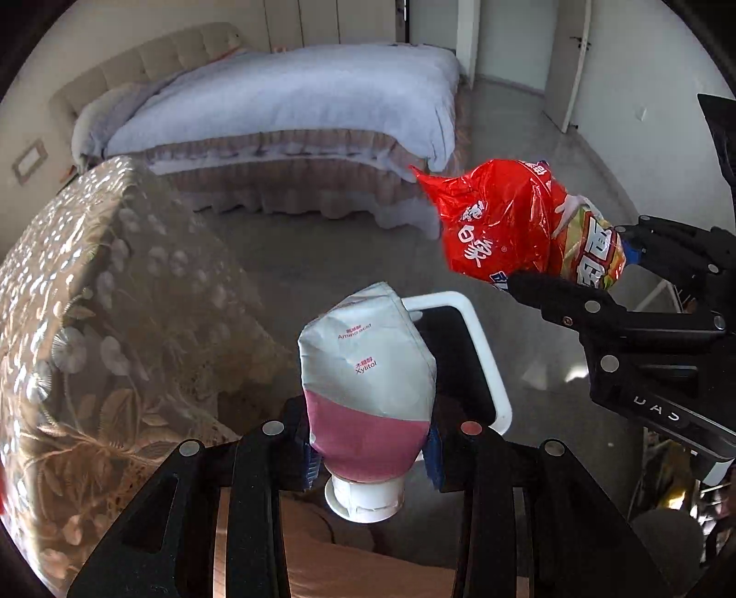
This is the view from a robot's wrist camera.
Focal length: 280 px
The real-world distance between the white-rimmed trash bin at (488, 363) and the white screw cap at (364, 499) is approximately 29.1 cm.
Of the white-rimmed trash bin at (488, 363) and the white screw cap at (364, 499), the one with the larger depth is the white-rimmed trash bin.
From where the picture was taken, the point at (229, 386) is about 32.9 cm away.
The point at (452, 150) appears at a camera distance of 54.5 cm.
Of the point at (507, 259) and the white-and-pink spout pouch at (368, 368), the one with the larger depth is the point at (507, 259).
